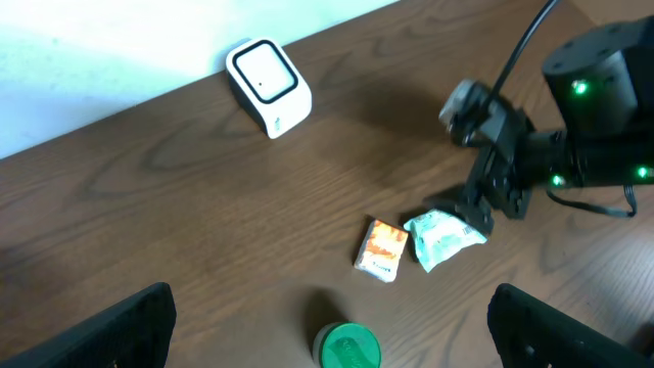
Which way is the orange packet seen at column 381, row 248, left or right of the gripper jaws?
Answer:
Right.
Compute the lateral displacement of the white barcode scanner seen at column 268, row 84 from the center of the fingertips. A rough figure will do.
Answer:
89 mm to the left.
L/R offset to the mint-and-white packet seen at column 442, row 235 from the tips? A rough figure will do.
Answer:
167 mm to the right.
how far away is the mint-and-white packet seen at column 442, row 235 from the camera in this shot
A rough figure will do.
Answer:
~488 mm.
Robot: what's my move to the green-lidded jar seen at column 348, row 347 in my own frame, on all axes? A rough figure will do.
Answer:
21 mm to the right, 243 mm down, 173 mm forward.
